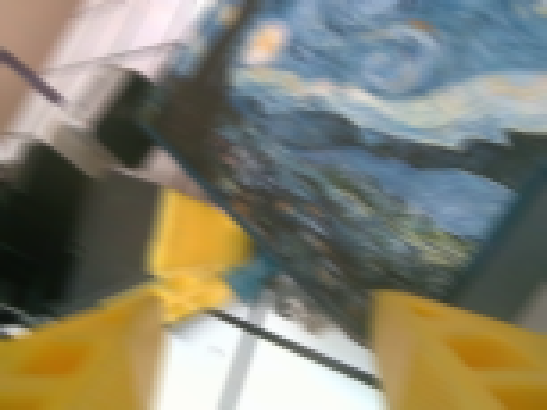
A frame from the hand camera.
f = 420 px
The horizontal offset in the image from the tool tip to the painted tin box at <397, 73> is 0.039 meters right.
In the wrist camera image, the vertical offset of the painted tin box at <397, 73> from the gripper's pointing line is 0.041 meters up.
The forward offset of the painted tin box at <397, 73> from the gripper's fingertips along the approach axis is 0.054 meters.
